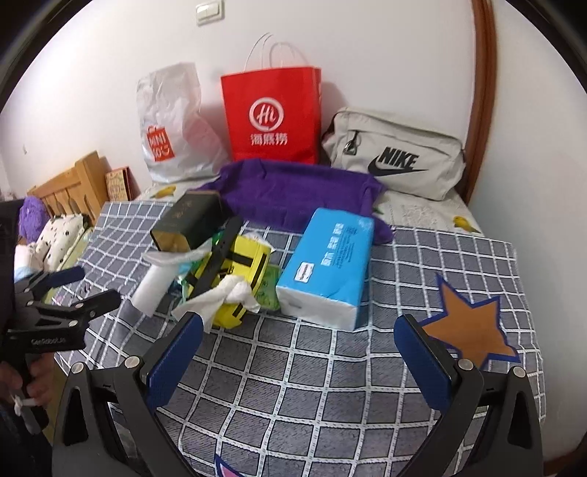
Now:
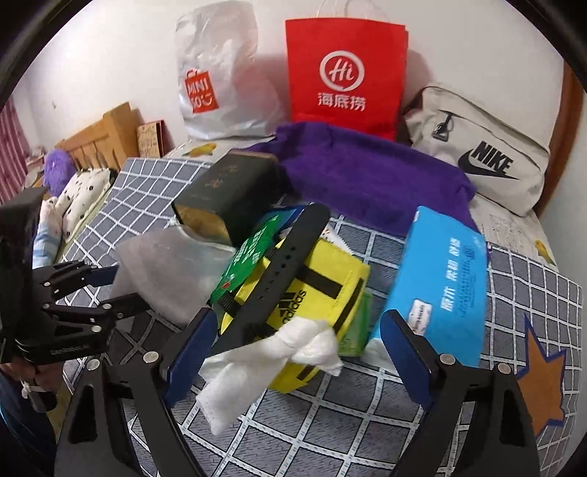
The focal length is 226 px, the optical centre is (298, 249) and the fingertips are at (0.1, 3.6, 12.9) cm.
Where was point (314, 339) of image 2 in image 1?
[236, 285]
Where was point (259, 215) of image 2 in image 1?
[210, 234]
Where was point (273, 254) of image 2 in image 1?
[213, 248]
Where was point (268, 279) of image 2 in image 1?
[212, 262]
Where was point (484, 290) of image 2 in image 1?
[364, 252]
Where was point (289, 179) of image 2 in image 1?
[230, 207]
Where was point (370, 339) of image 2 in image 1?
[276, 291]
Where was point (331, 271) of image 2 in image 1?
[246, 251]
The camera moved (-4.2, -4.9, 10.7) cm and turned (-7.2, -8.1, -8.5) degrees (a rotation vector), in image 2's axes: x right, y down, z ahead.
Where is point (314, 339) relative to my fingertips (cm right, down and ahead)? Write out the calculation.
Same point in image 1: (236, 285)
Lens distortion: small
With the camera's turn undone = (236, 285) rotated by (7.2, 8.1, 8.5) degrees = (267, 249)
Disparity in y = 249 − 339 = -90 px
Pixels from centre = 249 − 249 = 0 px
Depth = (focal length × move down − pixels from centre × move ahead) / disparity = (226 × (-4.9) − 0 × 10.7) / (-90) = (-1107.4 − 0) / (-90) = -1107.4 / (-90) = 12.3 cm
Right of the camera ≈ 0.9 cm
Down from the camera ≈ 5.2 cm
From the fingertips = (right, down, depth) − fingertips = (0.9, 5.2, 12.3) − (0.1, 3.6, 12.9) = (0.8, 1.6, -0.6) cm
Between the fingers? maybe
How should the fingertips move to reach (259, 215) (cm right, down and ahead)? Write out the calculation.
Same point in image 1: (210, 234)
Lens distortion: too large to triangulate
Depth ≈ 26.8 cm
Right of the camera = (x − centre x) × depth / focal length = (259 − 298) × 26.8 / 226 = -4.6 cm
Down from the camera = (y − centre y) × depth / focal length = (215 − 249) × 26.8 / 226 = -4.0 cm
From the fingertips = (right, down, depth) − fingertips = (-4.6, -4.0, 26.8) − (0.1, 3.6, 12.9) = (-4.7, -7.6, 13.9) cm
Between the fingers? no
